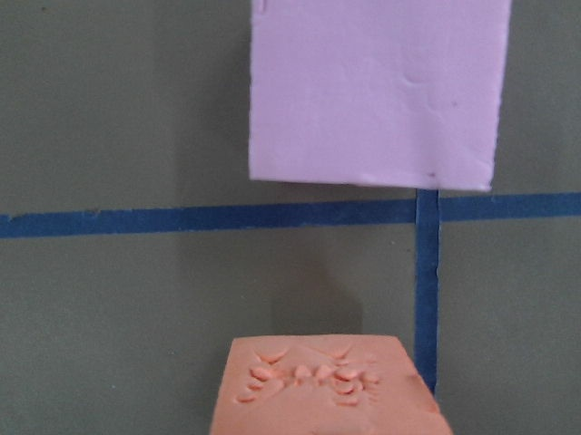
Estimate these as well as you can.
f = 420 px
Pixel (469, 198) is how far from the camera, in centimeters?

About 16.8 centimeters

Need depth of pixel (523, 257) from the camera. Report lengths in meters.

About 0.173 meters

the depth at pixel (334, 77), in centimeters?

About 10.2 centimeters

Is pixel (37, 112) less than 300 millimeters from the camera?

Yes

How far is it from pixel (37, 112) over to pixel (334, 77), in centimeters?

About 12.1 centimeters

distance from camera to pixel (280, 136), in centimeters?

About 10.4 centimeters

